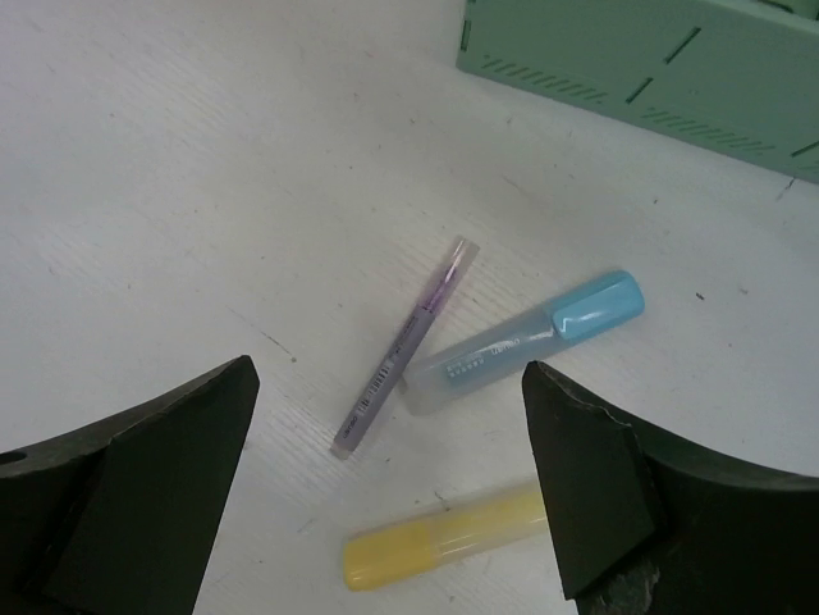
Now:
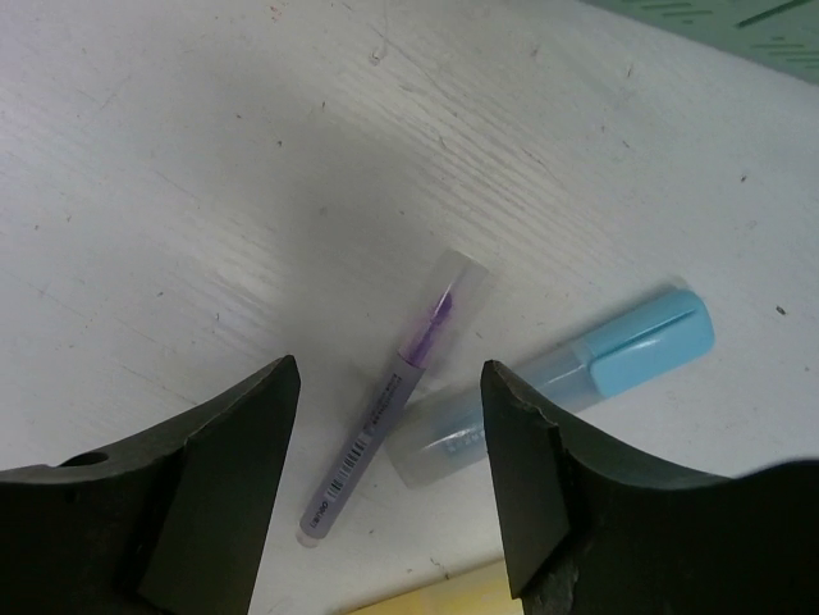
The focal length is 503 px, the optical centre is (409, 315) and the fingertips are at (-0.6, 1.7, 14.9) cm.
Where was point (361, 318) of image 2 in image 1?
[395, 282]
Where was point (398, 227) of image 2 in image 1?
[421, 223]
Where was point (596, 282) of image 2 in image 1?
[558, 267]
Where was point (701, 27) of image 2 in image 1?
[607, 105]
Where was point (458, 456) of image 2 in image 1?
[457, 383]
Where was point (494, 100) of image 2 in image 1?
[484, 147]
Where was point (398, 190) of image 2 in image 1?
[422, 199]
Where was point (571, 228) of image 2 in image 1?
[538, 228]
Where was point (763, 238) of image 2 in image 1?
[676, 242]
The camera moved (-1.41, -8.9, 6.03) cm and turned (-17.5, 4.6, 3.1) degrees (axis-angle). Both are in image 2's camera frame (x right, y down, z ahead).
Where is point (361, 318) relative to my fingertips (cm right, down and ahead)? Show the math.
Match in image 1: (395, 282)
Lens distortion: small
Without the rotation = (395, 282) rotated by (17.5, -4.6, -3.1) degrees = (345, 121)
Parallax in y = 121 - 318 = -197 px
Pixels from centre = 121 - 315 = -194 px
Depth = (focal length * move down - pixels from centre * move ahead) / parallax = (503 * (-8.9) - (-194) * 6.03) / (-197) = (-4476.7 - (-1169.82)) / (-197) = -3306.88 / (-197) = 16.8 cm
Right of the camera = (x - centre x) * depth / focal length = (361 - 409) * 16.8 / 503 = -1.6 cm
Down from the camera = (y - centre y) * depth / focal length = (318 - 315) * 16.8 / 503 = 0.1 cm
From the fingertips = (right, down, depth) - fingertips = (-1.6, 0.1, 16.8) - (-0.6, 1.7, 14.9) = (-1.0, -1.6, 1.9) cm
Would closing now pinch that exact spot? no
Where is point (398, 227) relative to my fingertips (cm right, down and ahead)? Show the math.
Match in image 1: (421, 223)
Lens distortion: small
Without the rotation = (421, 223) rotated by (17.5, -4.6, -3.1) degrees = (369, 49)
Parallax in y = 49 - 227 = -178 px
Pixels from centre = 49 - 315 = -266 px
Depth = (focal length * move down - pixels from centre * move ahead) / parallax = (503 * (-8.9) - (-266) * 6.03) / (-178) = (-4476.7 - (-1603.98)) / (-178) = -2872.72 / (-178) = 16.1 cm
Right of the camera = (x - centre x) * depth / focal length = (398 - 409) * 16.1 / 503 = -0.4 cm
Down from the camera = (y - centre y) * depth / focal length = (227 - 315) * 16.1 / 503 = -2.8 cm
From the fingertips = (right, down, depth) - fingertips = (-0.4, -2.8, 16.1) - (-0.6, 1.7, 14.9) = (0.2, -4.5, 1.2) cm
Would closing now pinch that exact spot? no
